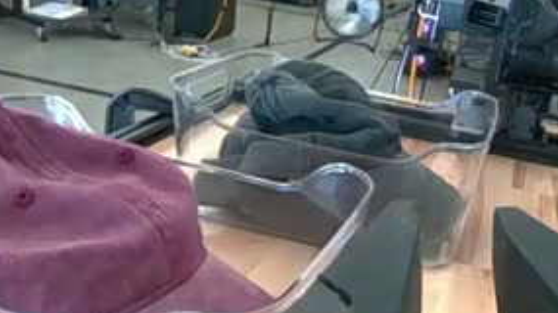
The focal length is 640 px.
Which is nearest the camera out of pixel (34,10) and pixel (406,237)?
pixel (406,237)
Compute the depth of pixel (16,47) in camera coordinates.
~10.5 feet
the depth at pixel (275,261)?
~1.3 feet
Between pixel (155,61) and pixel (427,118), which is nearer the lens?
pixel (427,118)
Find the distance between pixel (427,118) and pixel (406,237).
~1.8 feet
